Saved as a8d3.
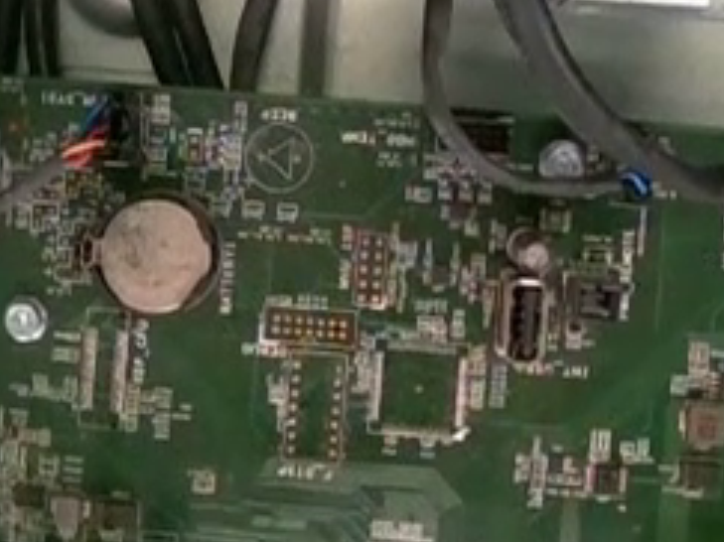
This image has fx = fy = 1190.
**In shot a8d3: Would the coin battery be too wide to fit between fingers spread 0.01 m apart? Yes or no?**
Yes.

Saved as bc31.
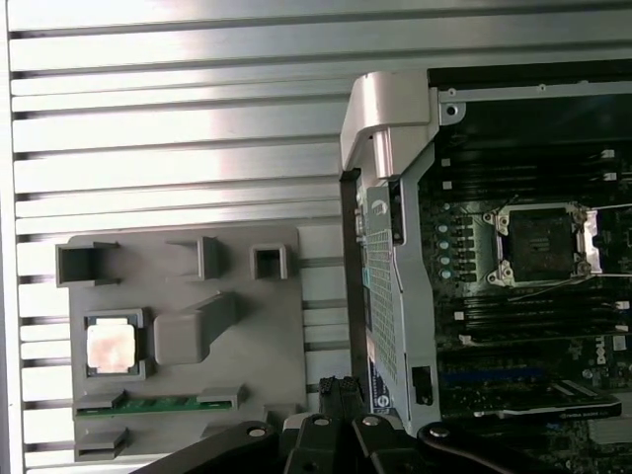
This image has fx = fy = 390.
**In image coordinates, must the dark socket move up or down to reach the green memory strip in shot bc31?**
down

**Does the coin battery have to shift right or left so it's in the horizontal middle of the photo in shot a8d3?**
right

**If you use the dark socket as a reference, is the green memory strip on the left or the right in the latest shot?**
left

